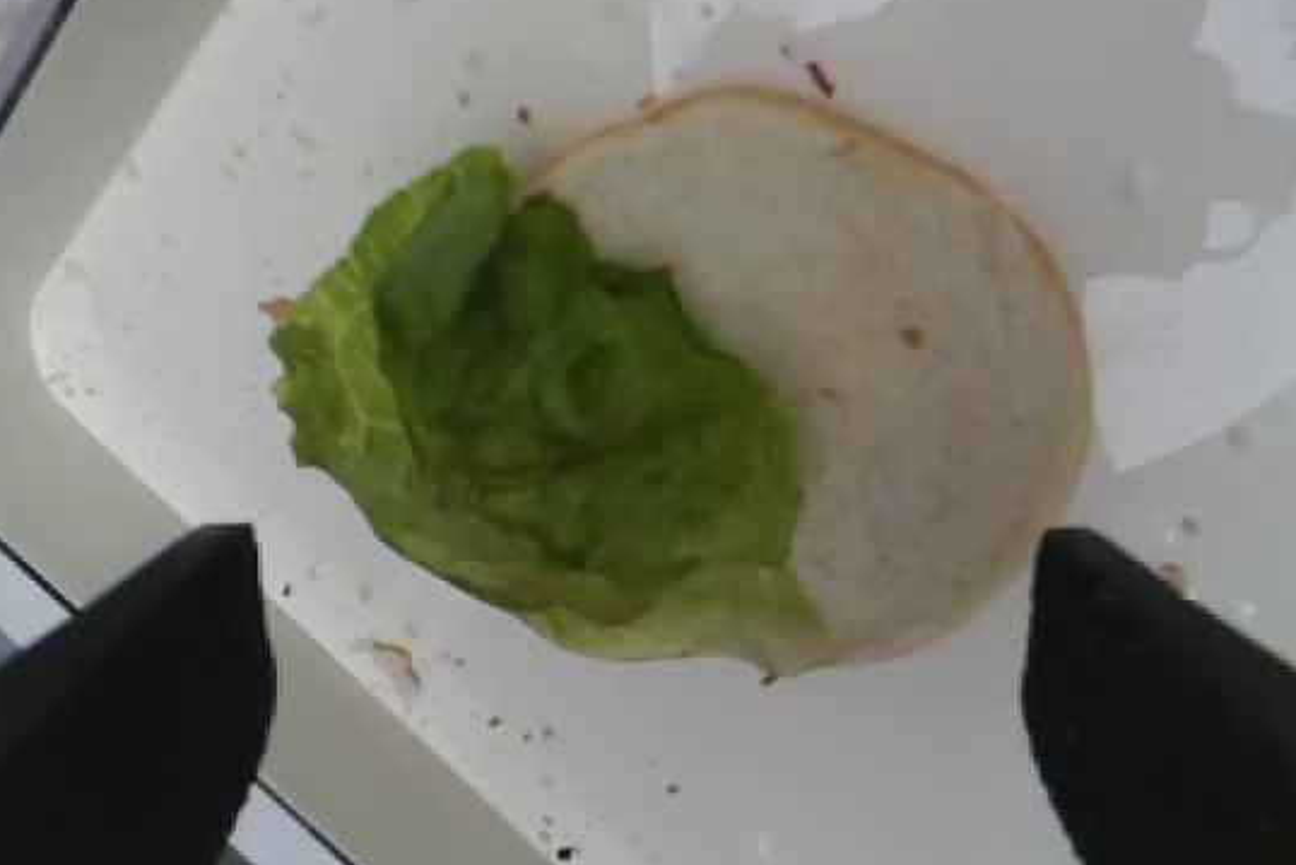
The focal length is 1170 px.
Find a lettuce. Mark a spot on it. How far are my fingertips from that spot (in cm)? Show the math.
Where the fingertips would meet: at (648, 619), depth: about 11.9 cm
Lettuce: at (533, 425), depth: about 16.0 cm
Ahead = object depth - fingertip depth = 16.0 - 11.9 = 4.1 cm
Right of the fingertips: about -1.6 cm
Down from the fingertips: about -1.5 cm
Distance = sqrt(ahead^2 + right^2 + down^2) = sqrt(4.1^2 + (-1.6)^2 + (-1.5)^2) = 4.6 cm
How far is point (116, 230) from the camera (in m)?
0.21
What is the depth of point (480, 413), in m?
0.16
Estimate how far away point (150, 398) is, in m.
0.23
